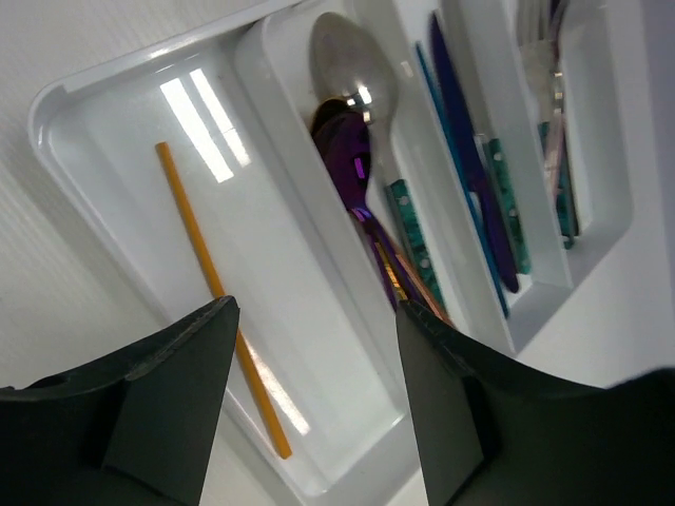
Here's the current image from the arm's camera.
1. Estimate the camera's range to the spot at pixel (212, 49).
around 7.5 in
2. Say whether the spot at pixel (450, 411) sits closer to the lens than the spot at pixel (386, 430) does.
yes
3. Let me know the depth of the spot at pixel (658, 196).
around 17.7 in
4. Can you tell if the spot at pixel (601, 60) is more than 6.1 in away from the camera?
yes
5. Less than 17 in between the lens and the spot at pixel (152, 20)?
yes
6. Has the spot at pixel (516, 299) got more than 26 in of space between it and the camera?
no
